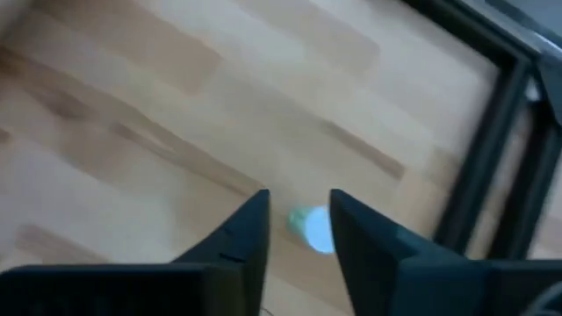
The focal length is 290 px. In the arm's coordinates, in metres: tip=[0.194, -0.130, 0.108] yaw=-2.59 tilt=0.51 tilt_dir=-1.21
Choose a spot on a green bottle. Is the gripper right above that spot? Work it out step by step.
Green bottle: at (312, 229)
Spot straight below the gripper: (276, 204)
Offset right in the picture ≈ 0.017 m
Offset up in the picture ≈ -0.015 m
Picture right, in the arm's axes = (cos(yaw), sin(yaw)) = (cos(-2.59), sin(-2.59)) = (-0.852, -0.524)
Picture up, in the arm's axes = (-sin(yaw), cos(yaw)) = (0.524, -0.852)
Move = offset right × picture right + offset up × picture up = 0.017 × (-0.852, -0.524) + (-0.015) × (0.524, -0.852) = (-0.022, 0.004) m
Target = tip + move = (0.194, -0.130) + (-0.022, 0.004) = (0.172, -0.126) m
Distance to move = √((-0.022)² + 0.004²) = 0.022 m
Lined up (within 0.02 m)? 0.022 ≥ 0.02, so no
